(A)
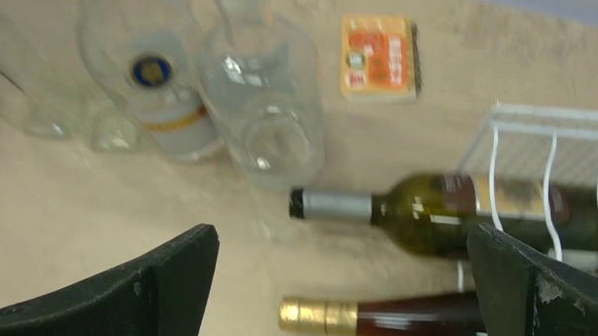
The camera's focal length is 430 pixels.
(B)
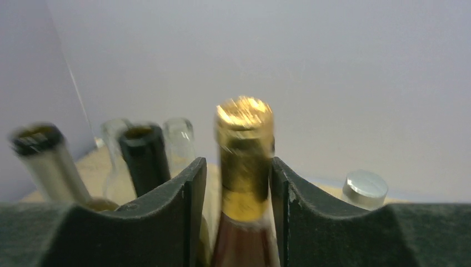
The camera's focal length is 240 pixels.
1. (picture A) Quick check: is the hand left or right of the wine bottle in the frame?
Left
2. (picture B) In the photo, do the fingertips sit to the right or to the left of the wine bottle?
Right
